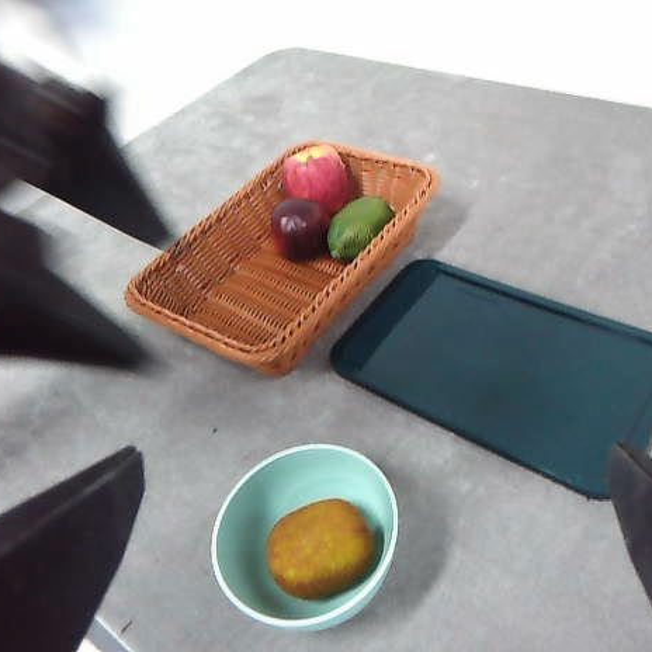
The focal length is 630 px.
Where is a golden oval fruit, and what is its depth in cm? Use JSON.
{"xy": [319, 547], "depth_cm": 40.7}
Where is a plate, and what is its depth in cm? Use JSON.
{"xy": [512, 375], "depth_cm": 52.6}
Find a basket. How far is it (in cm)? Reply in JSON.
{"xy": [239, 294], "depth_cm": 63.5}
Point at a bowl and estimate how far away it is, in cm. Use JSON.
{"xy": [245, 517], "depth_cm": 43.6}
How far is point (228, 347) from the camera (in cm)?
51.5
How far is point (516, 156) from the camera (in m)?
0.749
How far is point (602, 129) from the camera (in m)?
0.761
